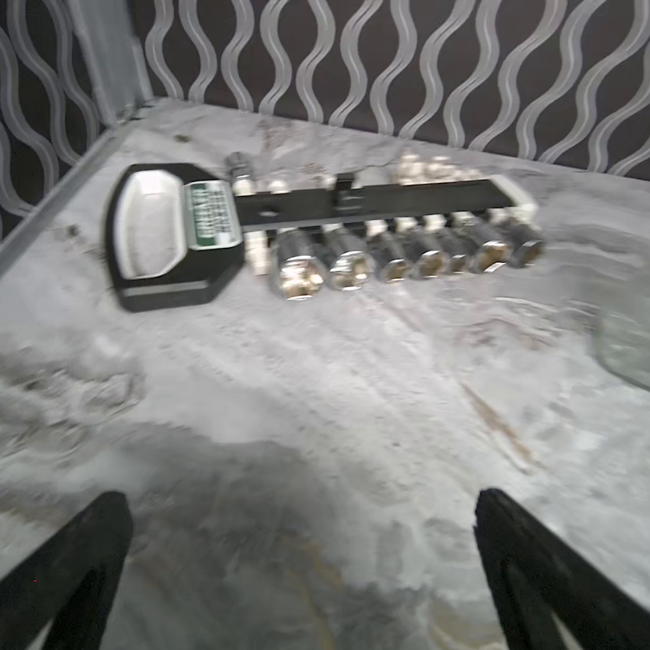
[request] To point directly at the black rail at (412, 201), which way does the arm need to shift in the wrist camera view, upward or downward?
[reply] The gripper should go up.
[request] How far should I advance the hand so its fingertips are level with the black rail at (412, 201)?
[reply] 22.3 cm along the approach axis.
[request] gripper has to go right for the black rail at (412, 201)? Return a boolean.
[reply] true
